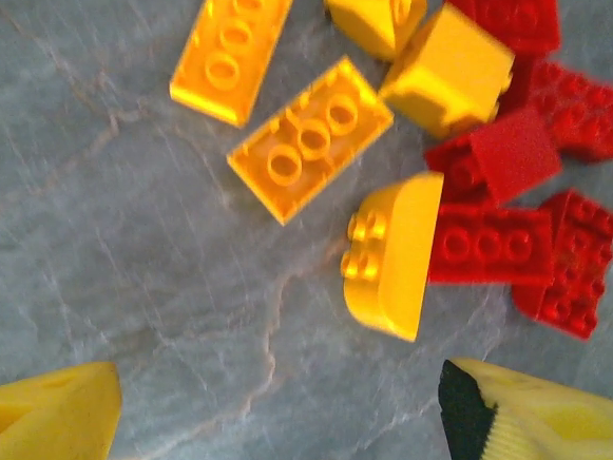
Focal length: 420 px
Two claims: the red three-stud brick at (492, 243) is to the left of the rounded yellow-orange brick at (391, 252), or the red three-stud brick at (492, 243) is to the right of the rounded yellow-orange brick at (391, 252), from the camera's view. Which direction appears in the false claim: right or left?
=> left
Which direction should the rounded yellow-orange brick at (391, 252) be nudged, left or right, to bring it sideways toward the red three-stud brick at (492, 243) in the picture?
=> right
